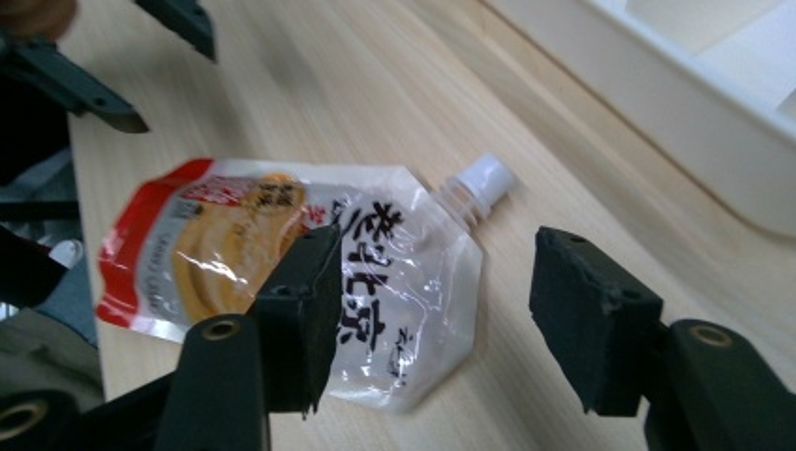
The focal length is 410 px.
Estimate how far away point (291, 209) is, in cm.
17.0
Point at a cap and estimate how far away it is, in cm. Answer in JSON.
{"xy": [487, 177], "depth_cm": 15.1}
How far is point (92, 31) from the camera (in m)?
0.32
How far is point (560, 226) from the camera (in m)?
0.15
